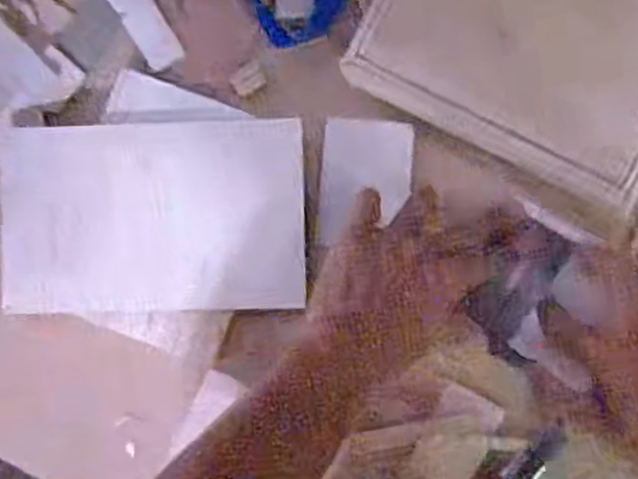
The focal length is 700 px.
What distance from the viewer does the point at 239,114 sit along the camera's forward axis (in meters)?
0.523

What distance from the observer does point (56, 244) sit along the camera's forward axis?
0.522m

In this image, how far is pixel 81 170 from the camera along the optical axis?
52.5cm

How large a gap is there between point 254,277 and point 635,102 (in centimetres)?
28.4

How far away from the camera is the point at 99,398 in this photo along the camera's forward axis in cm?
54.6

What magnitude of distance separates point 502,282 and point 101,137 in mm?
310

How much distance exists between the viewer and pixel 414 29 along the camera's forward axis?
18.78 inches

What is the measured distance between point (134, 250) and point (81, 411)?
138 millimetres

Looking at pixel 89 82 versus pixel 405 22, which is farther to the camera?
pixel 89 82

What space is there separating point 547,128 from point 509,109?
0.029m

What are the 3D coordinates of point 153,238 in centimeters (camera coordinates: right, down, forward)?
(-11.9, 0.0, 51.7)

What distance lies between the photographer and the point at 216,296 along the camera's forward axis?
513 mm

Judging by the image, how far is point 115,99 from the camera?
54.6cm

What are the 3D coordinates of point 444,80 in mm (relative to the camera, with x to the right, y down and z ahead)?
(86, -107, 479)

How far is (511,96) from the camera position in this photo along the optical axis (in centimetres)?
47.0

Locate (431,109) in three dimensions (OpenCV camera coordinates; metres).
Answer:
(0.078, -0.089, 0.485)

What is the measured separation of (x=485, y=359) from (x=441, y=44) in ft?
0.729

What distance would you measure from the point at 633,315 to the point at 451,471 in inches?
6.72

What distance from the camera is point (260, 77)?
0.528 metres

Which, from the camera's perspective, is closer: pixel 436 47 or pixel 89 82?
pixel 436 47
